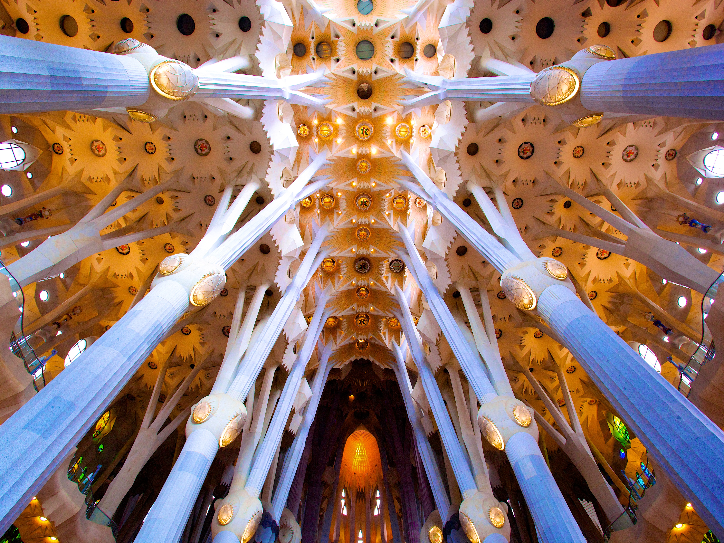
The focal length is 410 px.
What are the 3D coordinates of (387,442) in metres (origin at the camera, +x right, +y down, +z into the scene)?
(1.68, 11.23, 27.25)

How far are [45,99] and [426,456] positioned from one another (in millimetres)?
17649

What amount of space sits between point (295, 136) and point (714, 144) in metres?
14.9

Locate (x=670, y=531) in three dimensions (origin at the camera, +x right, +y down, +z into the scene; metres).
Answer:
(7.89, 6.65, 10.66)

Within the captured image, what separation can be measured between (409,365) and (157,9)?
1848cm

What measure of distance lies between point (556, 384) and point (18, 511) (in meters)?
20.3

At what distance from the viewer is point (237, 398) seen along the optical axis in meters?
10.9

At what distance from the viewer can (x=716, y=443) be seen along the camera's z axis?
4.70 meters

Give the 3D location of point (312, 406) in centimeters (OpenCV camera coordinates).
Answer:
(-231, 637, 1947)

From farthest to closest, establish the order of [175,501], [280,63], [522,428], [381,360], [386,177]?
[381,360] > [386,177] > [280,63] > [522,428] > [175,501]

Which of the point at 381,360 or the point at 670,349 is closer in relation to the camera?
the point at 670,349

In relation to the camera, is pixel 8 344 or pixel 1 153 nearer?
pixel 8 344

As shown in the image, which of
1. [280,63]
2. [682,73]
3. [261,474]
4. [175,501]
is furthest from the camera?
[280,63]

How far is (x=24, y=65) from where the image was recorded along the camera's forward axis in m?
4.81

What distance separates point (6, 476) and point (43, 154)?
50.9 ft

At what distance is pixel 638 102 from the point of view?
225 inches

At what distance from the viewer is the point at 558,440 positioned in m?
16.1

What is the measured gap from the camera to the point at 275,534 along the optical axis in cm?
1419

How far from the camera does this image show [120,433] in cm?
2010

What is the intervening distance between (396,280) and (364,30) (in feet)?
38.7

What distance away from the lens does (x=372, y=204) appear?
20.8 meters

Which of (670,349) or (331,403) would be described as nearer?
(670,349)

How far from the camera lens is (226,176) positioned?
46.2 ft
